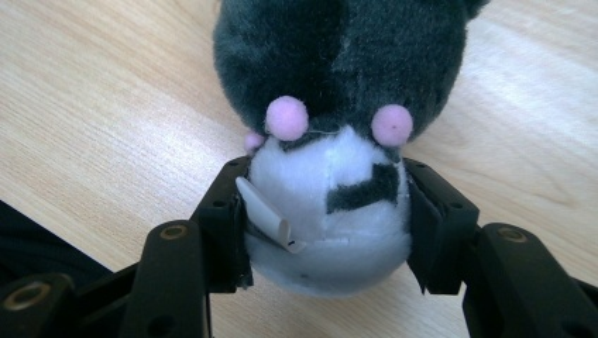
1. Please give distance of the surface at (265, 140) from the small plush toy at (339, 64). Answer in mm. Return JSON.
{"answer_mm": 29}
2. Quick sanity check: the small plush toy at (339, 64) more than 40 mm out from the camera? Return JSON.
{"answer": true}
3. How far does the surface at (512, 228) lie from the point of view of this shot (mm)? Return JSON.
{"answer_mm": 71}
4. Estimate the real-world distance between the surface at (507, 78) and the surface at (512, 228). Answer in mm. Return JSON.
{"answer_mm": 82}
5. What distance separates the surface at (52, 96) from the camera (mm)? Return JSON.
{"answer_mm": 154}
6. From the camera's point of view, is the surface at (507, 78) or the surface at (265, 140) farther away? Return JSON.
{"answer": "surface at (507, 78)"}
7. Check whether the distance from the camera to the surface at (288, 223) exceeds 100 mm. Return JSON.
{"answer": false}
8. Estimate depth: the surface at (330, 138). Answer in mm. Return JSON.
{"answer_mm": 73}
